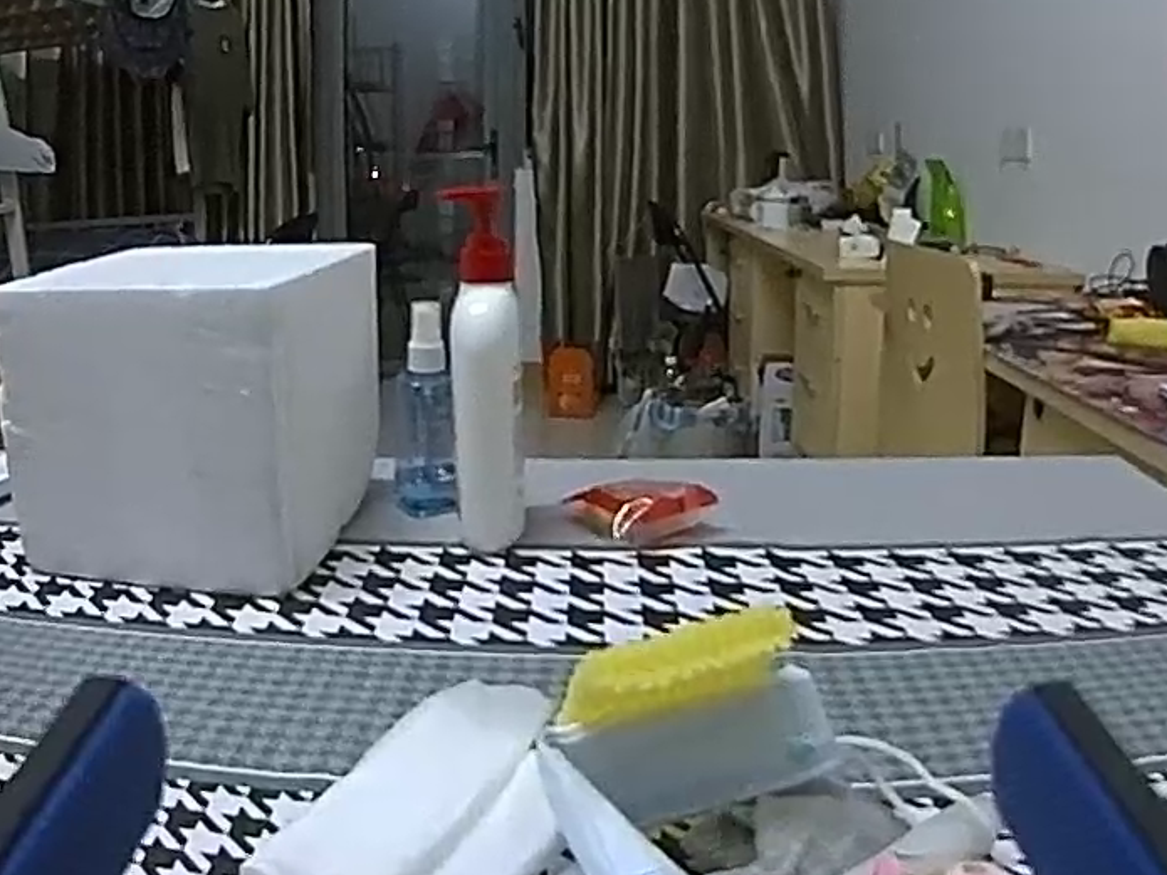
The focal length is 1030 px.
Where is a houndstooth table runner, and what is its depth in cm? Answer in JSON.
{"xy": [274, 595], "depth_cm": 50.3}
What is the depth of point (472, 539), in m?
0.568
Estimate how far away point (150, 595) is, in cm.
50.0
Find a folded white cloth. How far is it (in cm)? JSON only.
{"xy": [415, 840], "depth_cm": 30.0}
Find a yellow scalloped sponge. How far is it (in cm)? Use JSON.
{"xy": [679, 667], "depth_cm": 28.2}
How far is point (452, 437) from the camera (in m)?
0.624
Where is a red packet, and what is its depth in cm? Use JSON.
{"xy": [642, 508], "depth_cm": 57.9}
